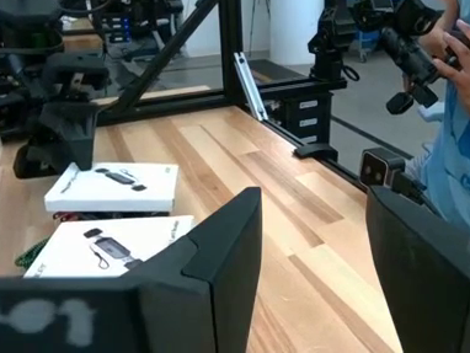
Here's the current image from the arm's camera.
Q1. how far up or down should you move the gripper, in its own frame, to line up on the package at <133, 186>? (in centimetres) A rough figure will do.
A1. 13 cm down.

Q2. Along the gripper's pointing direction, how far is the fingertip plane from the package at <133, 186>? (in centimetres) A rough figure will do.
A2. Approx. 25 cm.

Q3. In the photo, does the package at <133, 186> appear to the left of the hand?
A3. Yes.

